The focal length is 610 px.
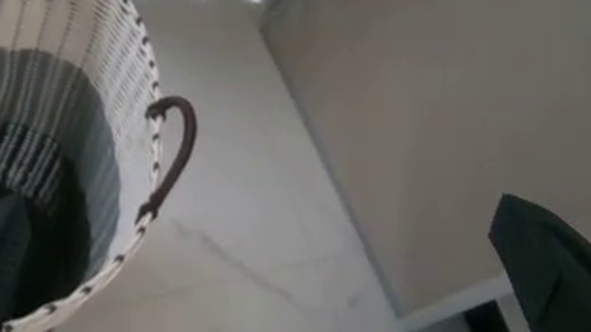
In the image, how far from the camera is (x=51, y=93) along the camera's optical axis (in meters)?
0.949

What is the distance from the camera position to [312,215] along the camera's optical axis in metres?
1.555

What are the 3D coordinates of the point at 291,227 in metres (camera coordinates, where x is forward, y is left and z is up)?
(1.508, 0.014, -0.152)

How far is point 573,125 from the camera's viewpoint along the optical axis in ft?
4.055

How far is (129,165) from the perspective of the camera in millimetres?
863

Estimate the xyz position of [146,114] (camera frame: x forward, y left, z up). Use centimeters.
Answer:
(81.3, 20.2, 7.0)

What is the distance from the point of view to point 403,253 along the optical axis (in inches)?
60.34

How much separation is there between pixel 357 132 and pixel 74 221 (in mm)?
783

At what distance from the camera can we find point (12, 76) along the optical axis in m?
0.901

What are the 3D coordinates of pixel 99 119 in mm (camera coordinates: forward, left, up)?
(948, 312, 74)

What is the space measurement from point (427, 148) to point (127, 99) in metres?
0.797

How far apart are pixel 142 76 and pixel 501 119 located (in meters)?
0.799

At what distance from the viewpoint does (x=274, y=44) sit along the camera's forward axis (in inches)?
67.83

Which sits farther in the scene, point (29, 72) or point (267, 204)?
point (267, 204)

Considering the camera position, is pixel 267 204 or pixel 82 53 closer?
pixel 82 53

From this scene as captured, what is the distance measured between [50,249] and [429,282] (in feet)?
2.891

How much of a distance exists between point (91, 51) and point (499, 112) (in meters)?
0.834

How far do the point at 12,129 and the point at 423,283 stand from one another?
99.8 cm

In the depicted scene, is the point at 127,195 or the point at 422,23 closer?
the point at 127,195

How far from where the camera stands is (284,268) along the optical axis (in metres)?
1.437

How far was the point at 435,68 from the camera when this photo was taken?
1408 mm
